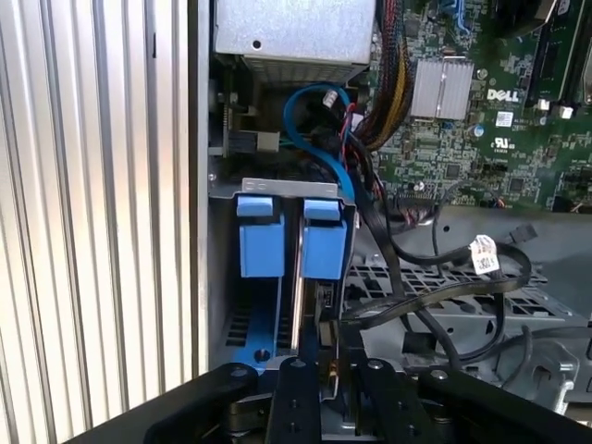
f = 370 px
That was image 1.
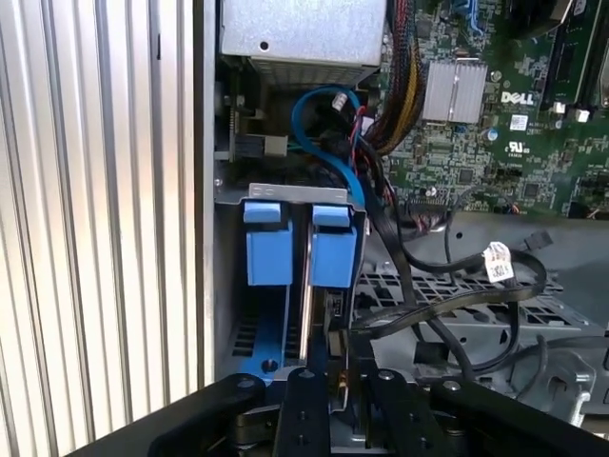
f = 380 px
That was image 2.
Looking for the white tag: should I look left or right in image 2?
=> right
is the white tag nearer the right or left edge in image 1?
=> right
